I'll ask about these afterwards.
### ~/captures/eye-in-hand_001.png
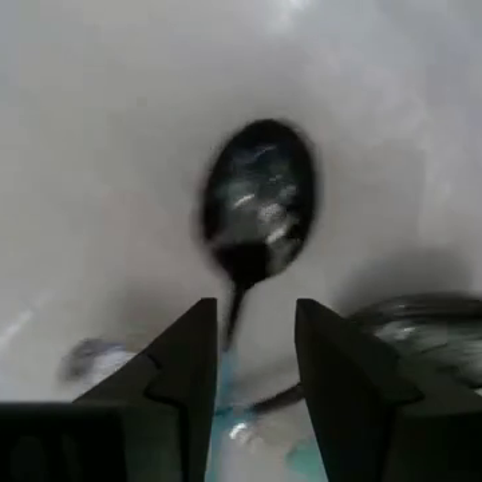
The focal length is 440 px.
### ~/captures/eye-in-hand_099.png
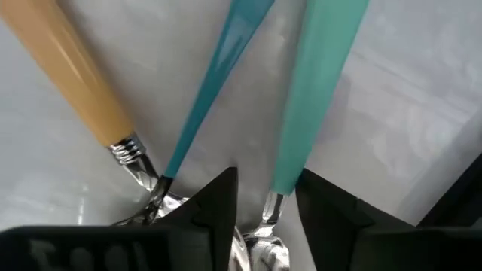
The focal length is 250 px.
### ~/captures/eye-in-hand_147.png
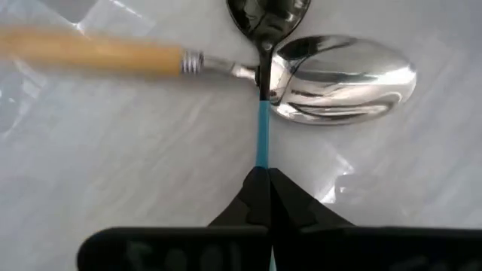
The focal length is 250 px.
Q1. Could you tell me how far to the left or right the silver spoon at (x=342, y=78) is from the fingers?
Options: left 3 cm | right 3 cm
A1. right 3 cm

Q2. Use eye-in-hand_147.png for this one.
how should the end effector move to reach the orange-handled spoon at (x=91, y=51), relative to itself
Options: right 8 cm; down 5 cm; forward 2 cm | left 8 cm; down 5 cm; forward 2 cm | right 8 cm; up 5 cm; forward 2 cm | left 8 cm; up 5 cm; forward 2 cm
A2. left 8 cm; up 5 cm; forward 2 cm

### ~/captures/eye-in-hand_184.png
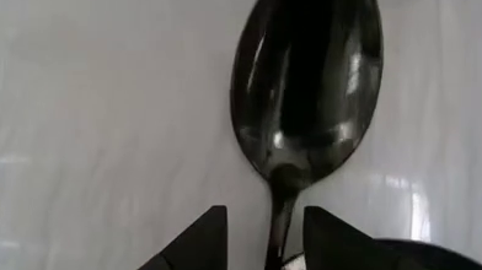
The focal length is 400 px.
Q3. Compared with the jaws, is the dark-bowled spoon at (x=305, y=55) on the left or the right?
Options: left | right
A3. right

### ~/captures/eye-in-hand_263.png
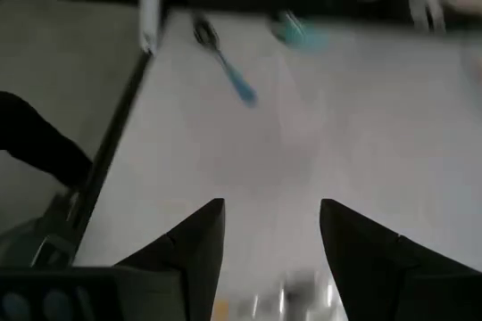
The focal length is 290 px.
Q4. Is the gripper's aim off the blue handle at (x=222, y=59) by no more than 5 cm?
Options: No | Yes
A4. No

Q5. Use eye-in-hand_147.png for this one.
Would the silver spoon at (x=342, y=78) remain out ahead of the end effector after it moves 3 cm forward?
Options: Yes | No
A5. No

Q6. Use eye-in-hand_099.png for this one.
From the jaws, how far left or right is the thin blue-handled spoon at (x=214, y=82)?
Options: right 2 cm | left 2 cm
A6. left 2 cm

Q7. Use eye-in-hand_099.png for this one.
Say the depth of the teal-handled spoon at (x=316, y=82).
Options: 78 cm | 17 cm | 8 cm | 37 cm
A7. 8 cm

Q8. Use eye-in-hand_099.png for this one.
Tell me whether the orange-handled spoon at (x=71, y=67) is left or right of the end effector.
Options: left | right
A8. left

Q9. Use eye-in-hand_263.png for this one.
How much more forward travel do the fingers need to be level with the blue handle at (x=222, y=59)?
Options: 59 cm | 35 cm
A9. 35 cm

